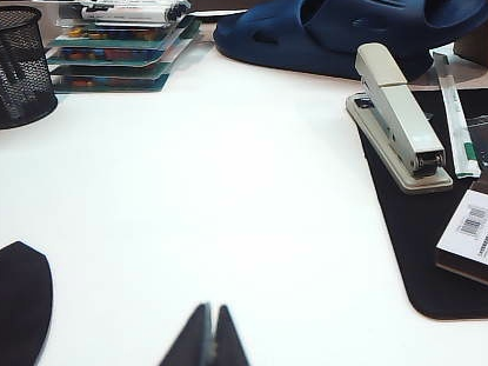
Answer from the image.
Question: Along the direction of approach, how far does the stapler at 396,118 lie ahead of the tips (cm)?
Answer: roughly 28.4 centimeters

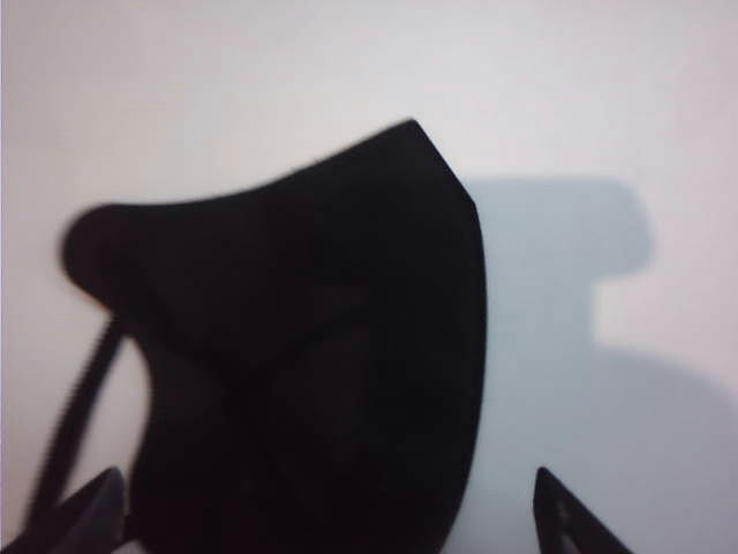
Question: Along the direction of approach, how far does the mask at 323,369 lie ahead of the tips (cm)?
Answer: roughly 4.0 centimeters

